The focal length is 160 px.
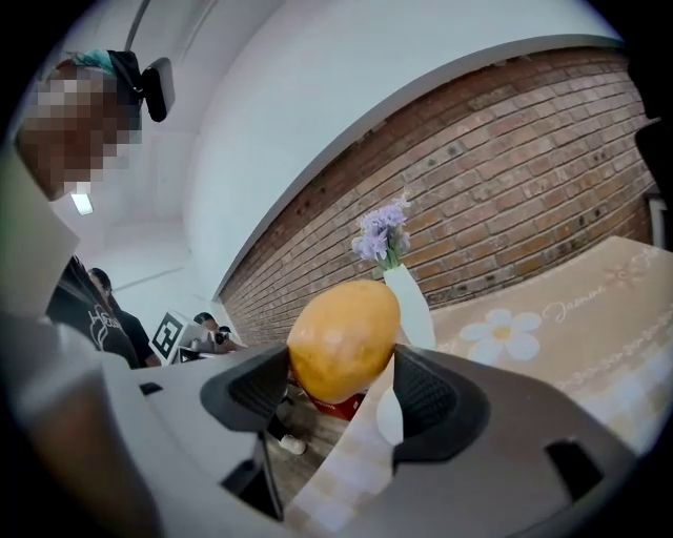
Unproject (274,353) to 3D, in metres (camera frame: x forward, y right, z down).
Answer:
(0.075, -0.033, 0.045)

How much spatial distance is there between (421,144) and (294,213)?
2.264 feet

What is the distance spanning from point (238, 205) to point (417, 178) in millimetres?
1048

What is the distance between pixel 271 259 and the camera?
1.081m

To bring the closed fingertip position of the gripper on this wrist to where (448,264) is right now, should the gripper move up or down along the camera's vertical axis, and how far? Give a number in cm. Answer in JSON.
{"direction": "up", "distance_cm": 7.1}

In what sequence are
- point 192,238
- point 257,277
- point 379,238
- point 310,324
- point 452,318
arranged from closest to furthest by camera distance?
1. point 310,324
2. point 379,238
3. point 452,318
4. point 257,277
5. point 192,238

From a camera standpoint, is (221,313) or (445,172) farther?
(221,313)

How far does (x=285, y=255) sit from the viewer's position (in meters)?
0.990

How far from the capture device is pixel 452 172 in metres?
0.426

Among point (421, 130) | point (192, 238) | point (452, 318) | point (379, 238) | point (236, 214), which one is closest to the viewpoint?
point (379, 238)

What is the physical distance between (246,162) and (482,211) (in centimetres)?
117.2

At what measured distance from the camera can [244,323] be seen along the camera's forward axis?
6.003 feet

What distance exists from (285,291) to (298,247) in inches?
14.75

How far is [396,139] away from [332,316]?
27.16 inches

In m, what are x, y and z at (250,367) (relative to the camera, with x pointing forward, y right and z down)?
(0.056, -0.037, 0.042)

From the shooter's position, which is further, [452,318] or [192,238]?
[192,238]

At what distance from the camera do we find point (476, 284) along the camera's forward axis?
1.563ft

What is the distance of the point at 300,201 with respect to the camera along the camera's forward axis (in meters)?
0.805

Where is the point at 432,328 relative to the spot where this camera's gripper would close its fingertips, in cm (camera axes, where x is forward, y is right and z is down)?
(20.4, 21.6, 7.9)

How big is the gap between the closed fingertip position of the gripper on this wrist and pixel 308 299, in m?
0.911

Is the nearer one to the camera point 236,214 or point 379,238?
point 379,238

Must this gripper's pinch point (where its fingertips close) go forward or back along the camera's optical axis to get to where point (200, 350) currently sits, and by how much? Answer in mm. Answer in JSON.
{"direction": "forward", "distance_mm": 53}

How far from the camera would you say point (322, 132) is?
0.488 metres

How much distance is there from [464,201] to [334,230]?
0.547 metres

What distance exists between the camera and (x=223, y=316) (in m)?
2.126

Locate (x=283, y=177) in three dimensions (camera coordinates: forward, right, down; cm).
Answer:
(64.5, -25.0, -42.1)

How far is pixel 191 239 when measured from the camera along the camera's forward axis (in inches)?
75.97
